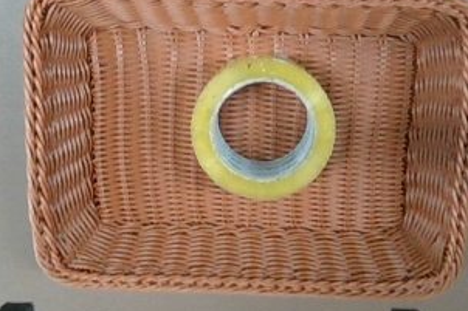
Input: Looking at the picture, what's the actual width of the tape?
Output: I'd put it at 111 mm.
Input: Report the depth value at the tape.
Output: Roughly 478 mm from the viewpoint.
